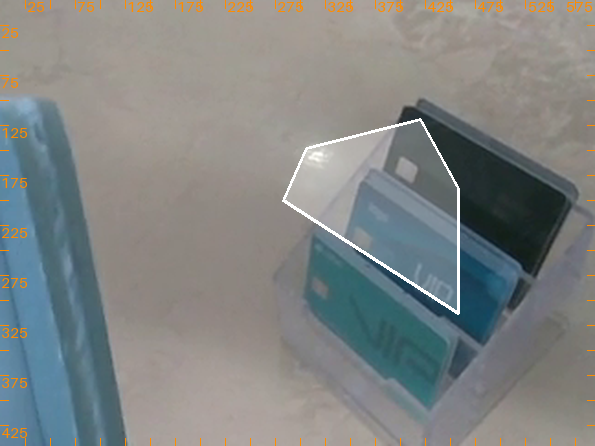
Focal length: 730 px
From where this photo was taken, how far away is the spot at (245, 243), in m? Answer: 0.414 meters
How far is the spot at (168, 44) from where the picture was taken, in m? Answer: 0.533 meters
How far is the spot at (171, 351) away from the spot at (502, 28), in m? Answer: 0.265 meters
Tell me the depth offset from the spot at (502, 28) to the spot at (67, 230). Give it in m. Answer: -0.346 meters
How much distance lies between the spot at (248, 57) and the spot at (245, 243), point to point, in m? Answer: 0.146 meters
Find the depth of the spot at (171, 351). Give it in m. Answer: 0.393 meters
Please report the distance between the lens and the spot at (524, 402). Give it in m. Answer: 0.315 meters
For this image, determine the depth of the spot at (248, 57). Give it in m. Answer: 0.495 meters
